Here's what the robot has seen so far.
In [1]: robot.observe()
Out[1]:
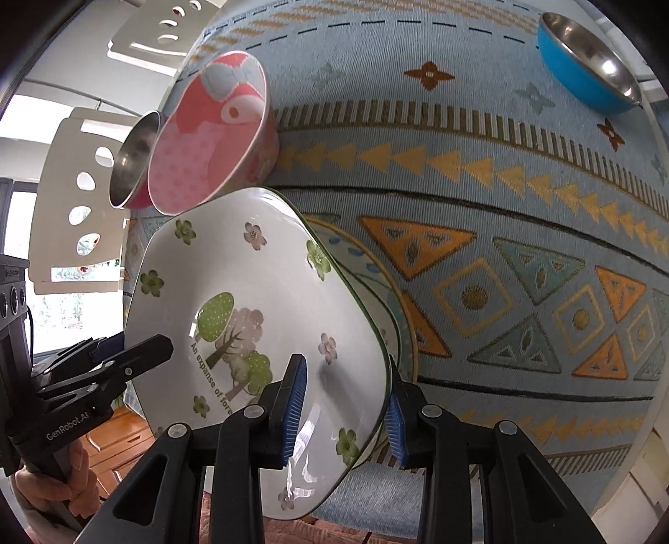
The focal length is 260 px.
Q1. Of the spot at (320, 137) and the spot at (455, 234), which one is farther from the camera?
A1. The spot at (320, 137)

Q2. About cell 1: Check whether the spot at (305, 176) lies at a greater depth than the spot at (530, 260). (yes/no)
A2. Yes

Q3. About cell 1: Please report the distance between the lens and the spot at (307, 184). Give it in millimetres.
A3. 194 millimetres

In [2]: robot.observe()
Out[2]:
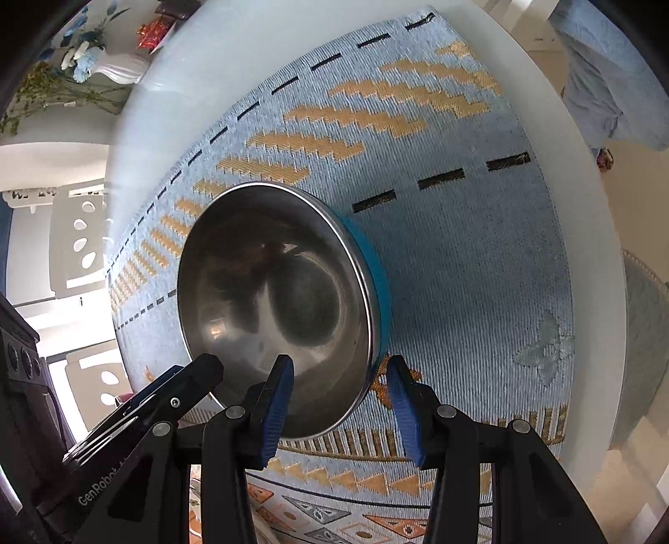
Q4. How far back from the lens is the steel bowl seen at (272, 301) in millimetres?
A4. 168 millimetres

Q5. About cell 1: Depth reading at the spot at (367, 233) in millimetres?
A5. 179 millimetres

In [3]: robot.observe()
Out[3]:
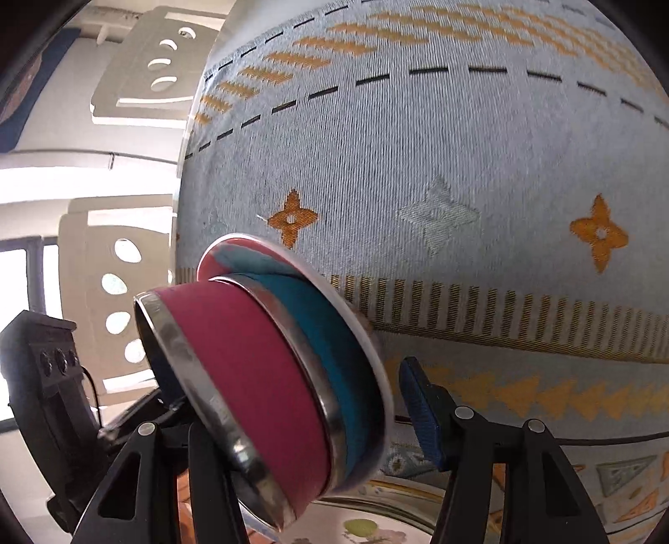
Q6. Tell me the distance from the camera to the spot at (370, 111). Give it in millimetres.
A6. 143 millimetres

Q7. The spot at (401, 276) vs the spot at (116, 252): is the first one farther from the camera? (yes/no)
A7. No

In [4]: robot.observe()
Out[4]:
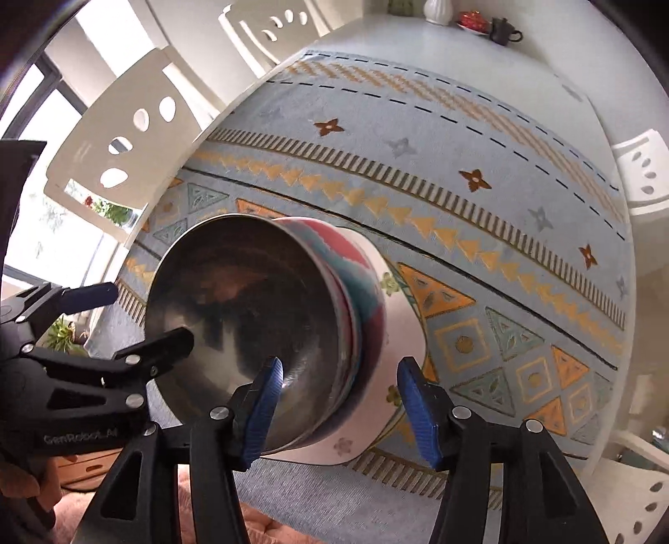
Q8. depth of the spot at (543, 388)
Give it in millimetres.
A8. 184 millimetres

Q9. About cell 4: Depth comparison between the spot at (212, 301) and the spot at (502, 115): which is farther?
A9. The spot at (502, 115)

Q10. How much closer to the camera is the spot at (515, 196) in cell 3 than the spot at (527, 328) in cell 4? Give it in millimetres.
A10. 99 millimetres

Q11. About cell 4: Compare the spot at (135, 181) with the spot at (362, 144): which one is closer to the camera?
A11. The spot at (362, 144)

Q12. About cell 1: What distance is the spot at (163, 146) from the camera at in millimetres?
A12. 180 millimetres

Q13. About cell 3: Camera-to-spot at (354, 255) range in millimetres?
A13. 158 millimetres

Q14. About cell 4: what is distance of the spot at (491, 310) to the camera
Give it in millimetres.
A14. 215 millimetres

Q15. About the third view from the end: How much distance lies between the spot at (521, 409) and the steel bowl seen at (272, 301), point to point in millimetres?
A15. 175 millimetres

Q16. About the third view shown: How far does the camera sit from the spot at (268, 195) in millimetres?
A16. 194 millimetres

